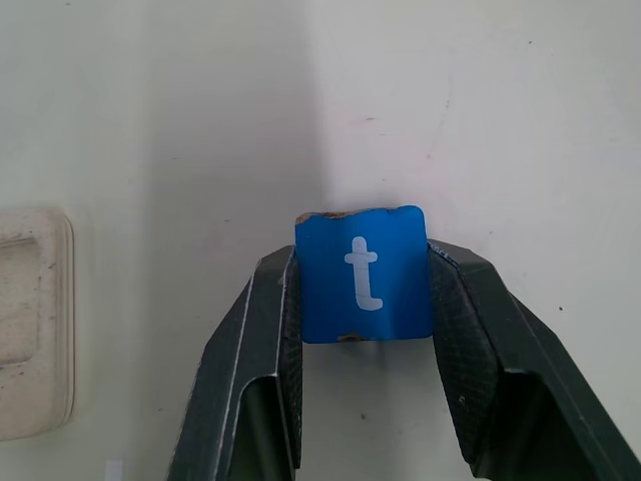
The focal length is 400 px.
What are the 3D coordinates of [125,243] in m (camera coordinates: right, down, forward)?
(-0.052, 0.001, 0.105)

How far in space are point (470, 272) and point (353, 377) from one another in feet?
0.124

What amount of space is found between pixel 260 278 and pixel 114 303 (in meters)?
0.048

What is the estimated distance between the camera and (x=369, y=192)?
0.109 meters

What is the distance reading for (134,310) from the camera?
10.1 centimetres

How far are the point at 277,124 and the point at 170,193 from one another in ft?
0.118

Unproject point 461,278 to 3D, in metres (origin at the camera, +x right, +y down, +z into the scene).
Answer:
(0.027, 0.007, 0.074)

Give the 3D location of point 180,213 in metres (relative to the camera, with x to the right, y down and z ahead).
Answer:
(-0.037, -0.007, 0.107)

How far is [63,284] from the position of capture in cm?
10.3

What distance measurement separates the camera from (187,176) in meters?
0.110

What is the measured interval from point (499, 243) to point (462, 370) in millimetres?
45

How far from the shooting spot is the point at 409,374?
0.303 ft

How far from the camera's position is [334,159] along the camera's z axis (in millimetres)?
111

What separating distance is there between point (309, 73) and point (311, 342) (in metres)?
0.078

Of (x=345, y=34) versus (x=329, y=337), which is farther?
(x=345, y=34)

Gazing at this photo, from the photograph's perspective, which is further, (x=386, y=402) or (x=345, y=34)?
(x=345, y=34)

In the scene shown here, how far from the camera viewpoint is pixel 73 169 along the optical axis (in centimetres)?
11.1

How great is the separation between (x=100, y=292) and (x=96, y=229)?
0.68 inches

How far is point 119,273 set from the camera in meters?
0.104

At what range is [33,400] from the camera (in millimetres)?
96
